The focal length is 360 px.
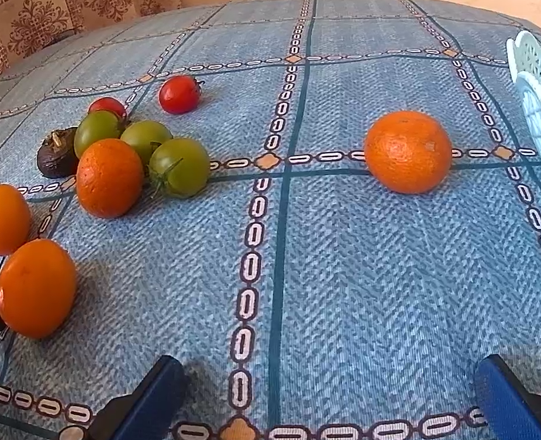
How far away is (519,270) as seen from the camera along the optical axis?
115 millimetres

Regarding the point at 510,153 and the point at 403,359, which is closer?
the point at 403,359

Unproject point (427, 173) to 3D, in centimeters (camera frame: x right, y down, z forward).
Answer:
(6.3, -2.0, 13.6)

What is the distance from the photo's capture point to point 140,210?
17.1cm

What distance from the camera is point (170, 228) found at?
0.523 ft

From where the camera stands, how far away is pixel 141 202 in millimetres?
176

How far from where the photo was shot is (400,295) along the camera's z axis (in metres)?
0.119

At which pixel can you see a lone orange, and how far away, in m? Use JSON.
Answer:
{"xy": [407, 151], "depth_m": 0.136}

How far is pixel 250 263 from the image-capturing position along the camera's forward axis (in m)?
0.140

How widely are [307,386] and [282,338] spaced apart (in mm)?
19

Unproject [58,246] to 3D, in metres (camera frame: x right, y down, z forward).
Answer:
(-0.091, 0.008, 0.134)

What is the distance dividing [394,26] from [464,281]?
289 mm

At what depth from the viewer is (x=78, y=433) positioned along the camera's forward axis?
0.065 metres

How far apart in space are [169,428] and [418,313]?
9.3 centimetres

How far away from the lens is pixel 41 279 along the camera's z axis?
120 millimetres

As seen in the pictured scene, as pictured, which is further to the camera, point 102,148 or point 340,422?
point 102,148

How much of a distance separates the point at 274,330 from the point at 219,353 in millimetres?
21
